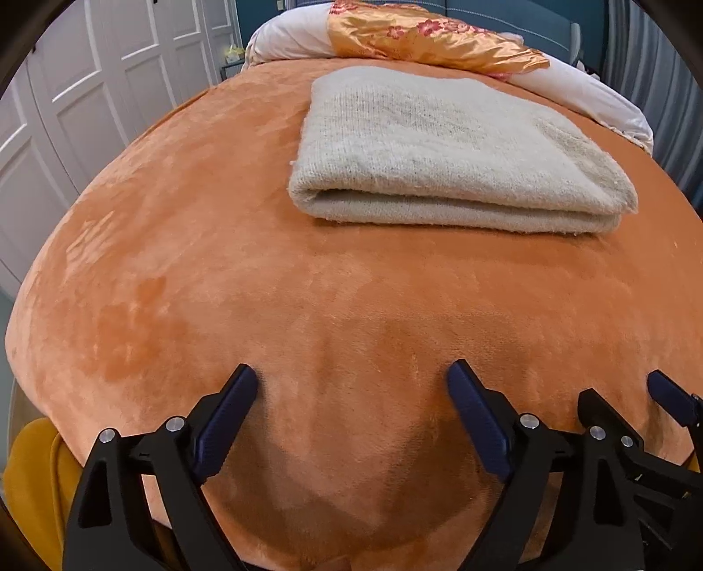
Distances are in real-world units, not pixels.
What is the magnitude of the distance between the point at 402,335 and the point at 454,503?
79 millimetres

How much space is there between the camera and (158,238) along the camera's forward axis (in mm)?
163

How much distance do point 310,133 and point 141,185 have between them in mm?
224

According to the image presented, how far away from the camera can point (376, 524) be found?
76 millimetres

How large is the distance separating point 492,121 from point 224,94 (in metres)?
0.565

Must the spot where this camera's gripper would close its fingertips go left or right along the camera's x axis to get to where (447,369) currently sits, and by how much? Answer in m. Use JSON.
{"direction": "right", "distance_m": 0.042}

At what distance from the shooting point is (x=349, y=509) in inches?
3.16

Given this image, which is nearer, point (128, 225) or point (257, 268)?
point (257, 268)

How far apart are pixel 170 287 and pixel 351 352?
0.376 feet

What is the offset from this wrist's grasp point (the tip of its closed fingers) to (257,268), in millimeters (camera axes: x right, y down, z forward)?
(-53, -50, 14)

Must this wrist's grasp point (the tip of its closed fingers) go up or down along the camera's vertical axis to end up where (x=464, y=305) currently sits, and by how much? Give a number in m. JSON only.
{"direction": "up", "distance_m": 0.030}

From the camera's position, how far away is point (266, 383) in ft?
0.358

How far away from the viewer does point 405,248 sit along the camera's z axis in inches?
5.96

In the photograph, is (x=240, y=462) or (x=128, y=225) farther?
(x=128, y=225)

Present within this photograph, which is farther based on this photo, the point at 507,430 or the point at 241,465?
the point at 241,465

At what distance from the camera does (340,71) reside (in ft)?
0.609

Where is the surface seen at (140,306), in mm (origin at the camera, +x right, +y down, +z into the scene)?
(-129, 7, 130)

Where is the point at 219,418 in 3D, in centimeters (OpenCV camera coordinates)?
(-4.3, 3.9, 7.4)

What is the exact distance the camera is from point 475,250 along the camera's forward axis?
151 millimetres

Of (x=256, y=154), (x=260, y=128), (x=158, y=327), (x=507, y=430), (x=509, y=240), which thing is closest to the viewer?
(x=507, y=430)

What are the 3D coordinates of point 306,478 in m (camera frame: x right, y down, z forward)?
(-0.018, 0.071, 0.087)

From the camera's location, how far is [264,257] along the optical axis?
0.489 feet

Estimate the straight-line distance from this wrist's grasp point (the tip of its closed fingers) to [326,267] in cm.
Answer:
5.3

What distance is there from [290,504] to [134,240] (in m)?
0.212

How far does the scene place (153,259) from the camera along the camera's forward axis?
151 mm

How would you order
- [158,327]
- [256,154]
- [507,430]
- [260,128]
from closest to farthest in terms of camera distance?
1. [507,430]
2. [158,327]
3. [256,154]
4. [260,128]

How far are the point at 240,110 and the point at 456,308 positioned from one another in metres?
0.423
